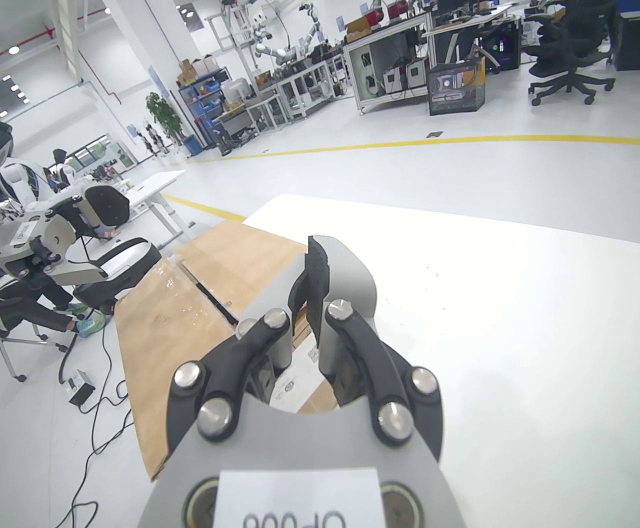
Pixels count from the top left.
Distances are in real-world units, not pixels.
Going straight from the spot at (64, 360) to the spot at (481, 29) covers 498cm.
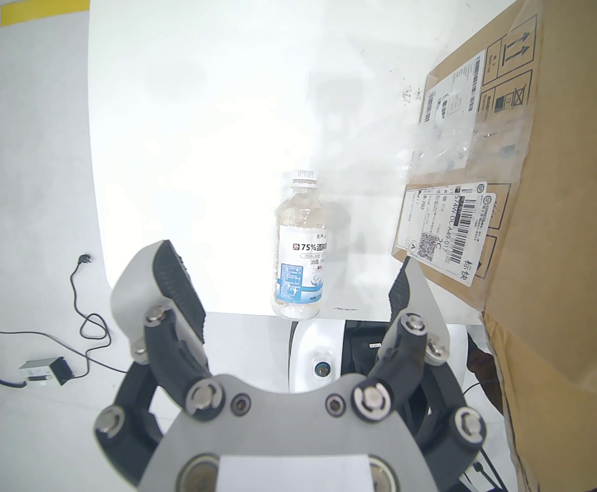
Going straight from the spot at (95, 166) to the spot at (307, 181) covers 28cm.
